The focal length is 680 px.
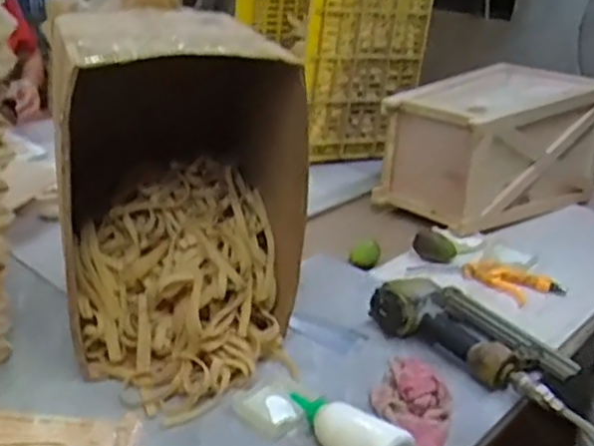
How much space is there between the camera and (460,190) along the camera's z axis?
3.942 feet

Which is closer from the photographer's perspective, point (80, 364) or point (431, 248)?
point (80, 364)

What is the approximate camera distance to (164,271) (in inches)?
32.41

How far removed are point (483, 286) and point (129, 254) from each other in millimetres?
553

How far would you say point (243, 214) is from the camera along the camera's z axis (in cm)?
87.0

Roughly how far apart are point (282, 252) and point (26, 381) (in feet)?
1.13

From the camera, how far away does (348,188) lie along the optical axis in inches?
54.85

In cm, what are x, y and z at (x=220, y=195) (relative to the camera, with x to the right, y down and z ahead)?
(-10.1, -3.7, 88.5)

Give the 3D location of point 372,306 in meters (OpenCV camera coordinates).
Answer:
(0.100, 0.113, 0.944)

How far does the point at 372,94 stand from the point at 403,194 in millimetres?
295

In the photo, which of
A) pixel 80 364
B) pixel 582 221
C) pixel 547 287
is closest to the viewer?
pixel 80 364

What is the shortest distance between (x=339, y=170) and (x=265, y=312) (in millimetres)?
641

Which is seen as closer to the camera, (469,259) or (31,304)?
(31,304)

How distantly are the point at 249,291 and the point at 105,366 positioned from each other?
0.640 ft

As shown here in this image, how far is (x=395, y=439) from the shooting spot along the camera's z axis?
2.267 ft

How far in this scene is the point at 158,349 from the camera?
0.83 meters

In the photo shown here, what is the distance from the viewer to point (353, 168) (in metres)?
1.45

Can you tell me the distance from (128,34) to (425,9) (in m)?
0.85

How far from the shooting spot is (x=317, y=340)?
0.92 m

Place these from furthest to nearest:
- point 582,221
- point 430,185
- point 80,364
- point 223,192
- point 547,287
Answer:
point 582,221, point 430,185, point 547,287, point 223,192, point 80,364

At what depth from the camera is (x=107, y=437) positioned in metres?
0.67

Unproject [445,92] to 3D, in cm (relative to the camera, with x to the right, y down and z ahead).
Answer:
(31.8, -28.2, 148.2)

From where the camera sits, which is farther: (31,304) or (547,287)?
(547,287)
